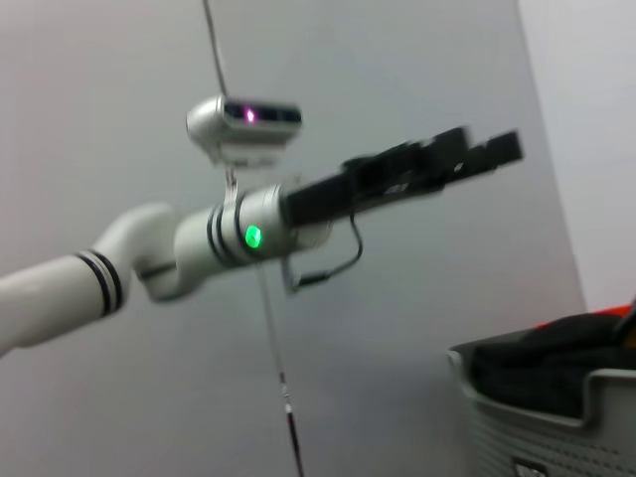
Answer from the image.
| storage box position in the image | (537, 416) |
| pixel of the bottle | No bottle in view |
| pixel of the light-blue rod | No light-blue rod in view |
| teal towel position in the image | No teal towel visible |
